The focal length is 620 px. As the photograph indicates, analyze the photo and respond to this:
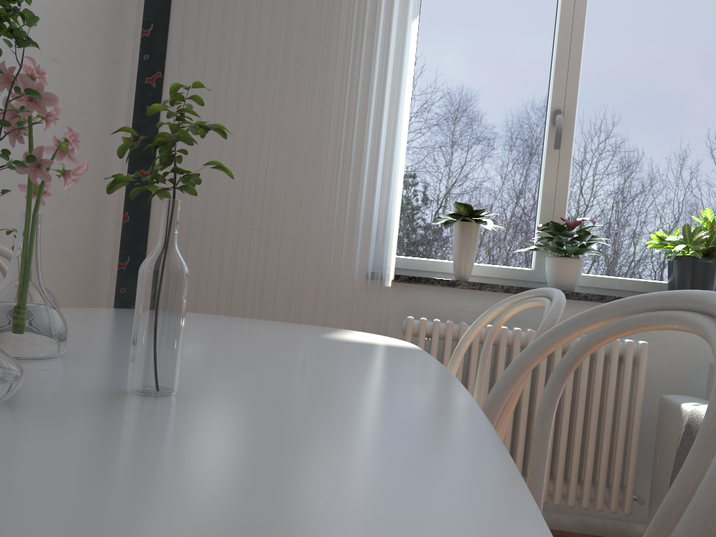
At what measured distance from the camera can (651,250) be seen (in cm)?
266

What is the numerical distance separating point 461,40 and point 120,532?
9.17 ft

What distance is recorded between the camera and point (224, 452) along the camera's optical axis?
16.7 inches

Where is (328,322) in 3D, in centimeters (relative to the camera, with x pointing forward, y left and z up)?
(247, 12, -17)

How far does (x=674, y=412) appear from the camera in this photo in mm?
2090

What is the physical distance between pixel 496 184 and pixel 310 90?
907 mm

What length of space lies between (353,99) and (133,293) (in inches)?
48.6

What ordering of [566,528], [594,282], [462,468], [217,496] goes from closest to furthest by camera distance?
[217,496], [462,468], [566,528], [594,282]

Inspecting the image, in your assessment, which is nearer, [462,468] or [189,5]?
[462,468]

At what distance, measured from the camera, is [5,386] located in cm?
47

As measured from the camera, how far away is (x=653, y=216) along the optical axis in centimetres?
266

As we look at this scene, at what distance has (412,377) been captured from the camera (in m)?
0.85

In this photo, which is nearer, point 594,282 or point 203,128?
point 203,128

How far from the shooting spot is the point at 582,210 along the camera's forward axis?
270 cm

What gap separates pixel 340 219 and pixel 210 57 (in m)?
0.86

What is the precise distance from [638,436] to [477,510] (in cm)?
210

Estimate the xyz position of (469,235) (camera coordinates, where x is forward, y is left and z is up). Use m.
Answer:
(2.48, -0.45, 0.18)

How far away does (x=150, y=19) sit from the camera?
8.68 ft

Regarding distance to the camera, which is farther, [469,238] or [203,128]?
[469,238]

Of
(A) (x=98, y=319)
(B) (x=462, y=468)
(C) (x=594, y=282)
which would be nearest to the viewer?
(B) (x=462, y=468)

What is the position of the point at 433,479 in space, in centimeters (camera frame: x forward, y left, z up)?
(41, -5, -13)

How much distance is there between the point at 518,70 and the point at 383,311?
4.08 ft

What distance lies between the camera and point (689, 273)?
2.41 meters
